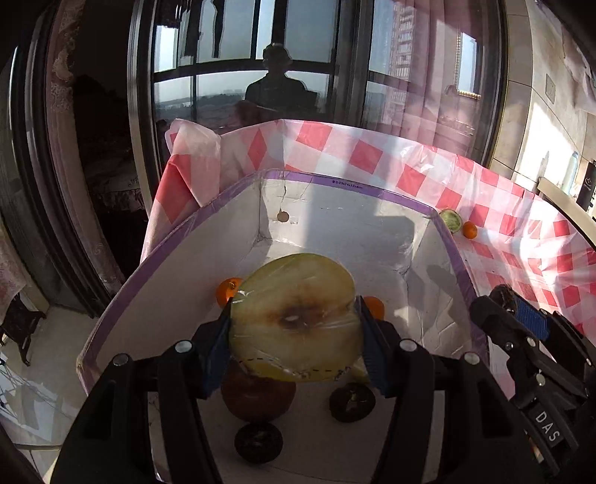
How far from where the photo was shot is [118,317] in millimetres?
120

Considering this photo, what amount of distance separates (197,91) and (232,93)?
3.81 inches

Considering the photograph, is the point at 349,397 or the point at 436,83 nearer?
the point at 349,397

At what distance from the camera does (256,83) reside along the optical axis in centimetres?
46.5

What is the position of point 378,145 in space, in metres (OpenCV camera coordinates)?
(0.162, -0.198, 0.408)

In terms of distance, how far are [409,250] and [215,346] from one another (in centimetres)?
29.2

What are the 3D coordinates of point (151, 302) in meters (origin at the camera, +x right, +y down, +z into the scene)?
(-0.120, 0.047, 0.157)

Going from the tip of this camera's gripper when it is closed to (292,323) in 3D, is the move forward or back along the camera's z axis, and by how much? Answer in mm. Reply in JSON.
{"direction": "back", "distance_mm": 37}

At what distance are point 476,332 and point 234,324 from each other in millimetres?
170

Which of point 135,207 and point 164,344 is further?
point 135,207

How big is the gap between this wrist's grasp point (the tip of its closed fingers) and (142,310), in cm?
12.4

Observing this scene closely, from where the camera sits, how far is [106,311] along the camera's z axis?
0.109m

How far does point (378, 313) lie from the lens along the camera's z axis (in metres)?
0.229

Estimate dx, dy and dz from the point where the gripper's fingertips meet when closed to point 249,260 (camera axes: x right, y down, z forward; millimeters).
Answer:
(-68, -14, 193)

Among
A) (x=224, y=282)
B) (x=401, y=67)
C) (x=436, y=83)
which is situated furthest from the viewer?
(x=436, y=83)

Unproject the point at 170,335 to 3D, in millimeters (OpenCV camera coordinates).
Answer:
(-122, 87, 186)

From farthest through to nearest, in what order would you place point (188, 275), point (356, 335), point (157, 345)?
point (188, 275) > point (157, 345) > point (356, 335)

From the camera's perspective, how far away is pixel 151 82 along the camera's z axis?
0.384 metres

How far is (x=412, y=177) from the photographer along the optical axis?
0.425 meters

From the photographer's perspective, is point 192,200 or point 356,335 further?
point 192,200

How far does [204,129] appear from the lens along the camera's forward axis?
8.75 inches

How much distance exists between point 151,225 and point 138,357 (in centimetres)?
11.2

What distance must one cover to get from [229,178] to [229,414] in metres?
0.261

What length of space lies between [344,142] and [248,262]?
29.6 cm

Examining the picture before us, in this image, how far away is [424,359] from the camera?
0.064 metres

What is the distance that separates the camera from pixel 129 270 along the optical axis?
1109 mm

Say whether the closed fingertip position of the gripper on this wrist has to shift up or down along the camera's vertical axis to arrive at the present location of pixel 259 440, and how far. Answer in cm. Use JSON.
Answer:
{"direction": "down", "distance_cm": 11.8}
